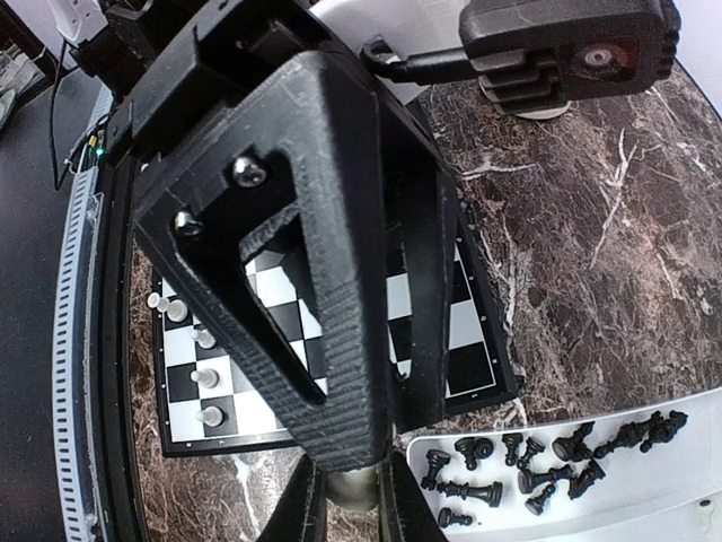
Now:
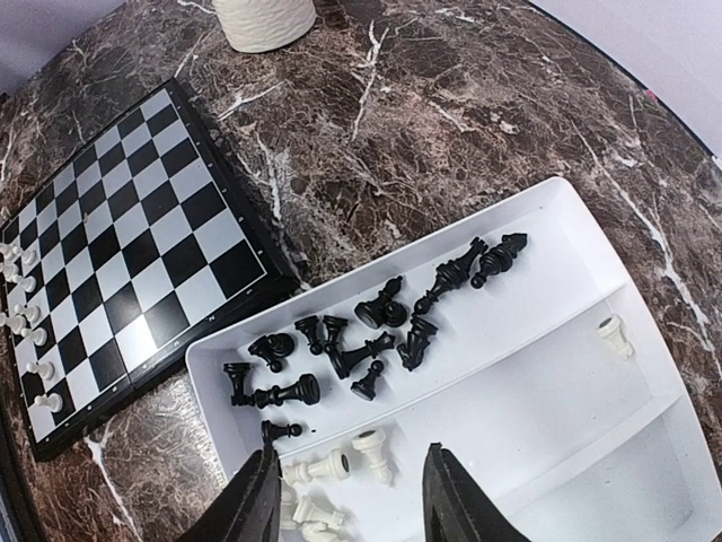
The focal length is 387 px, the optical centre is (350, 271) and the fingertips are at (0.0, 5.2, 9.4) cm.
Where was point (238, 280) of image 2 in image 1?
[466, 380]
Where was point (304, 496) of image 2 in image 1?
out of view
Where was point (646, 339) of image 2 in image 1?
out of view
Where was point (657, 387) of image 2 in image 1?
out of view
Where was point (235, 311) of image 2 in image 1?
[456, 408]
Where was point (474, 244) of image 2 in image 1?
[654, 416]
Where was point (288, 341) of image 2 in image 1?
[489, 447]
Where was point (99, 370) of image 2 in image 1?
[282, 408]
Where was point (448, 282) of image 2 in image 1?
[625, 439]
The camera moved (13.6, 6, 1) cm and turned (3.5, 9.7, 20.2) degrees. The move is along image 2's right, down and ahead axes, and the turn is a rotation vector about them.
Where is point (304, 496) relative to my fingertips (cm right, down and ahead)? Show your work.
In image 1: out of view, so can't triangulate
Estimated depth ≈ 20.5 cm
Right of the camera ≈ -2.8 cm
Down from the camera ≈ 13.5 cm
From the fingertips = (right, down, depth) − fingertips = (-2.8, 13.5, 20.5) − (0.0, 5.2, 9.4) = (-2.8, 8.3, 11.1) cm
Would closing now pinch that exact spot? no
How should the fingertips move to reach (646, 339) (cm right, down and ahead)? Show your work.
In image 1: out of view, so can't triangulate
Estimated depth ≈ 18.9 cm
Right of the camera ≈ 18.4 cm
Down from the camera ≈ 4.2 cm
From the fingertips = (right, down, depth) − fingertips = (18.4, 4.2, 18.9) − (0.0, 5.2, 9.4) = (18.4, -1.0, 9.5) cm
Would closing now pinch that exact spot? no
